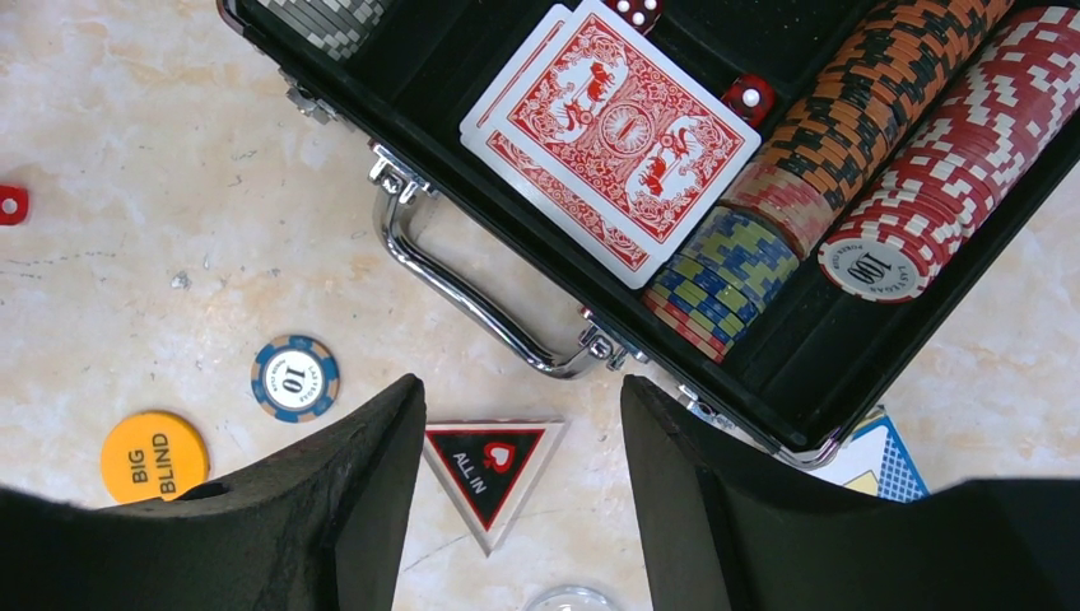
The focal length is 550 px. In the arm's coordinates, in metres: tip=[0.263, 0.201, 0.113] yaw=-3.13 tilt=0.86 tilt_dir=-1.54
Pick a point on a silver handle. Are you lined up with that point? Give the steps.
Silver handle: pixel (561, 365)
Going straight down, the gripper lands at: (533, 355)
Gap right in the picture ≈ 0.012 m
Gap up in the picture ≈ -0.004 m
Picture right, in the arm's axes = (cos(yaw), sin(yaw)) = (cos(-3.13), sin(-3.13)) = (-1.000, -0.012)
Picture up, in the arm's axes = (-sin(yaw), cos(yaw)) = (0.012, -1.000)
Move = gap right × picture right + gap up × picture up = 0.012 × (-1.000, -0.012) + (-0.004) × (0.012, -1.000) = (-0.012, 0.004) m
New position = tip + move = (0.263, 0.201) + (-0.012, 0.004) = (0.251, 0.205) m
Distance to move = √((-0.012)² + 0.004²) = 0.013 m
Lined up (within 0.02 m)? 0.013 < 0.02, so yes
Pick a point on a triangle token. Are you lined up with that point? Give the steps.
Triangle token: pixel (489, 455)
Going straight down, the gripper lands at: (533, 355)
Gap right in the picture ≈ -0.020 m
Gap up in the picture ≈ -0.046 m
Picture right, in the arm's axes = (cos(yaw), sin(yaw)) = (cos(-3.13), sin(-3.13)) = (-1.000, -0.012)
Picture up, in the arm's axes = (-sin(yaw), cos(yaw)) = (0.012, -1.000)
Move = gap right × picture right + gap up × picture up = -0.020 × (-1.000, -0.012) + (-0.046) × (0.012, -1.000) = (0.019, 0.046) m
New position = tip + move = (0.263, 0.201) + (0.019, 0.046) = (0.282, 0.247) m
Distance to move = √(0.019² + 0.046²) = 0.050 m
Lined up (within 0.02 m)? 0.050 ≥ 0.02, so no
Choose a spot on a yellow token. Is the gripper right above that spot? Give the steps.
Yellow token: pixel (156, 461)
Going straight down, the gripper lands at: (533, 355)
Gap right in the picture ≈ -0.174 m
Gap up in the picture ≈ -0.051 m
Picture right, in the arm's axes = (cos(yaw), sin(yaw)) = (cos(-3.13), sin(-3.13)) = (-1.000, -0.012)
Picture up, in the arm's axes = (-sin(yaw), cos(yaw)) = (0.012, -1.000)
Move = gap right × picture right + gap up × picture up = -0.174 × (-1.000, -0.012) + (-0.051) × (0.012, -1.000) = (0.173, 0.053) m
New position = tip + move = (0.263, 0.201) + (0.173, 0.053) = (0.436, 0.254) m
Distance to move = √(0.173² + 0.053²) = 0.181 m
Lined up (within 0.02 m)? 0.181 ≥ 0.02, so no
